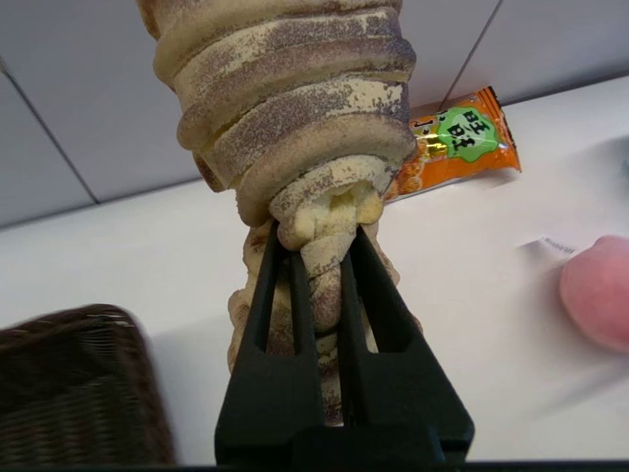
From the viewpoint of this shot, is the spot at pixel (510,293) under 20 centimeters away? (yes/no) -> no
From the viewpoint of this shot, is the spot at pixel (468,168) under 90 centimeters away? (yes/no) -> yes
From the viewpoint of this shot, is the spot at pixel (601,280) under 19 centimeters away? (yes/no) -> no
